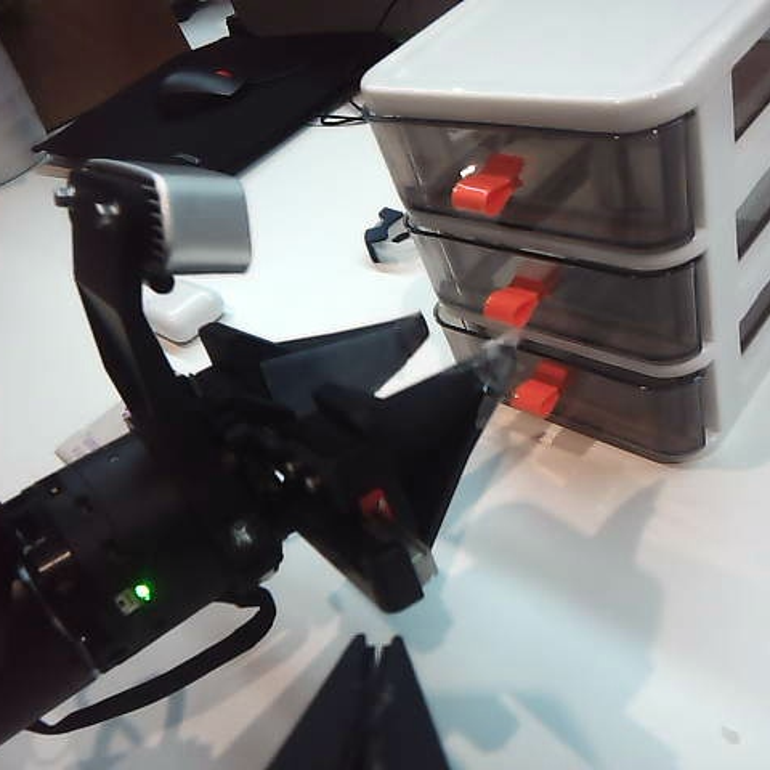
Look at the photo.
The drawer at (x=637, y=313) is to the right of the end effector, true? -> Yep
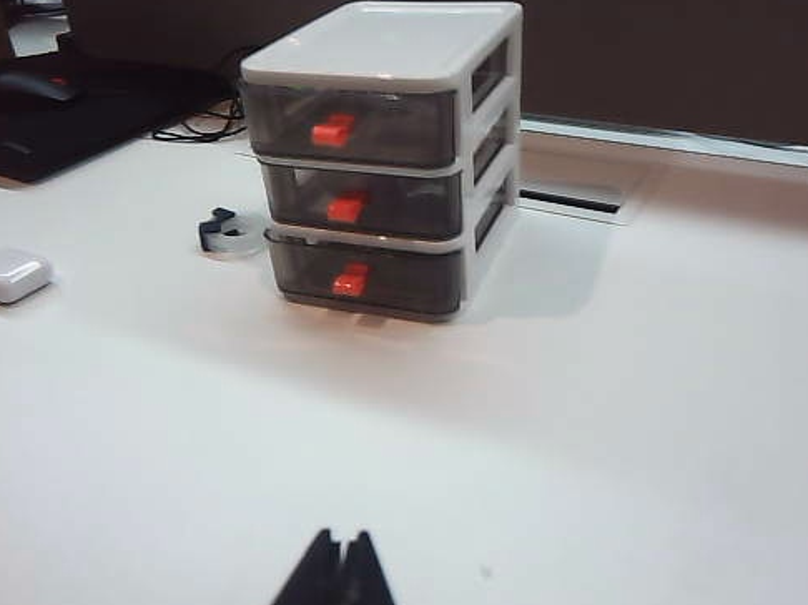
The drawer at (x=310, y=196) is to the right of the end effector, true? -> Nope
